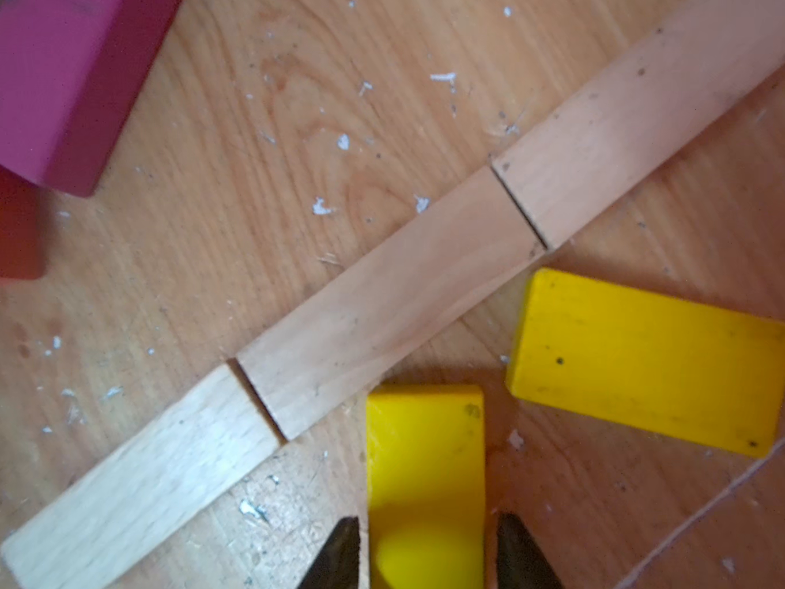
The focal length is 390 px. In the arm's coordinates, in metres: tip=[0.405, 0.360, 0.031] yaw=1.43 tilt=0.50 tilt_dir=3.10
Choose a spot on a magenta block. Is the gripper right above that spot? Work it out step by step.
Magenta block: pixel (74, 36)
Where the gripper would land: (431, 538)
Error right in the picture: about -0.093 m
Error up in the picture: about 0.117 m
Picture right, in the arm's axes = (cos(yaw), sin(yaw)) = (cos(1.43), sin(1.43)) = (0.140, 0.990)
Picture up, in the arm's axes = (-sin(yaw), cos(yaw)) = (-0.990, 0.140)
Move = error right * picture right + error up * picture up = -0.093 * (0.140, 0.990) + 0.117 * (-0.990, 0.140) = (-0.129, -0.076) m
New position = tip + move = (0.405, 0.360) + (-0.129, -0.076) = (0.276, 0.284) m
Length of the move = sqrt((-0.129)^2 + (-0.076)^2) = 0.150 m
Lined up (within 0.02 m)? 0.150 >= 0.02, so no
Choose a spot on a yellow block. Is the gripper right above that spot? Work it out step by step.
Yellow block: pixel (677, 367)
Where the gripper would land: (431, 538)
Error right in the picture: about 0.056 m
Error up in the picture: about 0.040 m
Picture right, in the arm's axes = (cos(yaw), sin(yaw)) = (cos(1.43), sin(1.43)) = (0.140, 0.990)
Picture up, in the arm's axes = (-sin(yaw), cos(yaw)) = (-0.990, 0.140)
Move = error right * picture right + error up * picture up = 0.056 * (0.140, 0.990) + 0.040 * (-0.990, 0.140) = (-0.032, 0.061) m
New position = tip + move = (0.405, 0.360) + (-0.032, 0.061) = (0.373, 0.421) m
Length of the move = sqrt((-0.032)^2 + 0.061^2) = 0.069 m
Lined up (within 0.02 m)? 0.069 >= 0.02, so no
